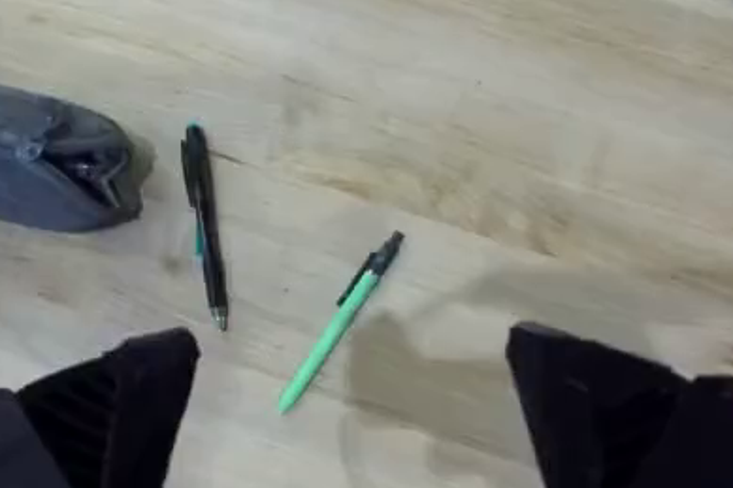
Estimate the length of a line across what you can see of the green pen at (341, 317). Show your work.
Physical size ≈ 14.5 cm
Endpoints: (279, 411), (398, 232)
Size in the image = √((398 - 279)² + (411 - 232)²) = 215 px
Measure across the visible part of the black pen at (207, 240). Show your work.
Physical size ≈ 14.2 cm
Endpoints: (191, 125), (220, 328)
Size in the image = √((220 - 191)² + (328 - 125)²) = 205 px
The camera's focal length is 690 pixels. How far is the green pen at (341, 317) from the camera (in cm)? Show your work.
Distance = focal length × physical size / size in the image = 690 × 14.5 / 215 = 46.5 cm
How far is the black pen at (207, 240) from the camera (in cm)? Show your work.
Distance = focal length × physical size / size in the image = 690 × 14.2 / 205 = 47.8 cm
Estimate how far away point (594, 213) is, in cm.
45.0
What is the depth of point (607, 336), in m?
0.447
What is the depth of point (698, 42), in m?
0.445
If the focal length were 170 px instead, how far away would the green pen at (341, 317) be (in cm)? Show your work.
Distance = focal length × physical size / size in the image = 170 × 14.5 / 215 = 11.5 cm
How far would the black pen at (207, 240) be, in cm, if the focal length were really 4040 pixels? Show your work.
Distance = focal length × physical size / size in the image = 4040 × 14.2 / 205 = 279.8 cm
